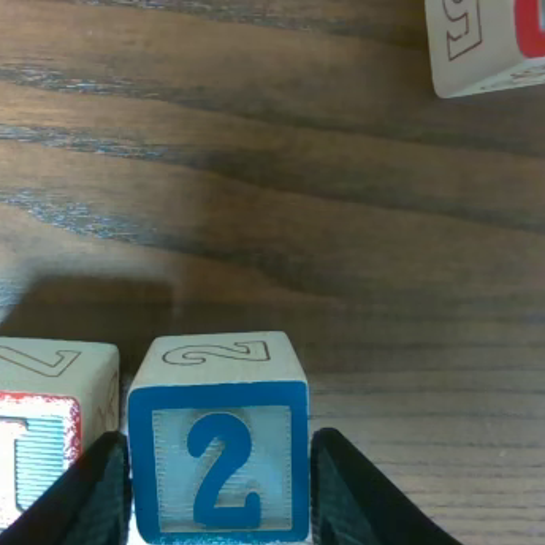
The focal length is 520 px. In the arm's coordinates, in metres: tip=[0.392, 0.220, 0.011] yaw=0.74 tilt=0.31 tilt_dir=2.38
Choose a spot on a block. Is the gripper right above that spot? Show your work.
Block: at (216, 398)
Going straight down, the gripper lands at: (212, 471)
Gap right in the image ≈ 0.001 m
Gap up in the image ≈ 0.018 m
Image right, in the arm's axes = (cos(yaw), sin(yaw)) = (cos(0.74), sin(0.74)) = (0.738, 0.674)
Image up, in the arm's axes = (-sin(yaw), cos(yaw)) = (-0.674, 0.738)
Move = gap right × image right + gap up × image up = 0.001 × (0.738, 0.674) + 0.018 × (-0.674, 0.738) = (-0.011, 0.014) m
New position = tip + move = (0.392, 0.220) + (-0.011, 0.014) = (0.381, 0.234) m
Distance to move = √((-0.011)² + 0.014²) = 0.018 m
Lined up (within 0.02 m)? 0.018 < 0.02, so yes
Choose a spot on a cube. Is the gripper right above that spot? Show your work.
Cube: at (509, 45)
Going straight down, the gripper lands at: (212, 471)
Gap right in the image ≈ 0.044 m
Gap up in the image ≈ 0.072 m
Image right, in the arm's axes = (cos(yaw), sin(yaw)) = (cos(0.74), sin(0.74)) = (0.738, 0.674)
Image up, in the arm's axes = (-sin(yaw), cos(yaw)) = (-0.674, 0.738)
Move = gap right × image right + gap up × image up = 0.044 × (0.738, 0.674) + 0.072 × (-0.674, 0.738) = (-0.016, 0.083) m
New position = tip + move = (0.392, 0.220) + (-0.016, 0.083) = (0.376, 0.303) m
Distance to move = √((-0.016)² + 0.083²) = 0.085 m
Lined up (within 0.02 m)? 0.085 ≥ 0.02, so no
